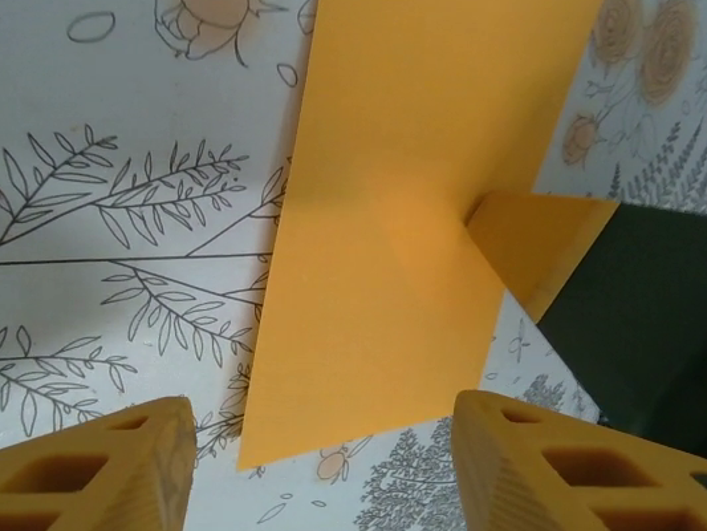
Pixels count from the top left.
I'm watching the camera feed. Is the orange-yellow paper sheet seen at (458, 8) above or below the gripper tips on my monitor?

above

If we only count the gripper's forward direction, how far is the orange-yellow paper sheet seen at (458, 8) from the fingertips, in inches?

2.9

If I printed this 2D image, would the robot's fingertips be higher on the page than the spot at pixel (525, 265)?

no

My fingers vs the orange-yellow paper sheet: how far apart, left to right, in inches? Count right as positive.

+1.3

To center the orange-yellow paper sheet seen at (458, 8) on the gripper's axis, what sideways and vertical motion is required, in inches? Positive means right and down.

(+1.3, -2.5)

